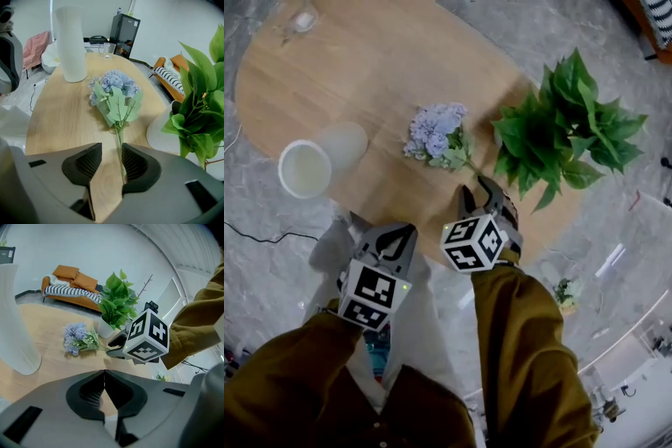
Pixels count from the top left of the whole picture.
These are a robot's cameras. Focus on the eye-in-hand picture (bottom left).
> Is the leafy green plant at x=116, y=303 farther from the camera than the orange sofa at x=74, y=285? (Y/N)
N.
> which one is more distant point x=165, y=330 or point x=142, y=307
point x=142, y=307
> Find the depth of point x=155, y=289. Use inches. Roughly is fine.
73
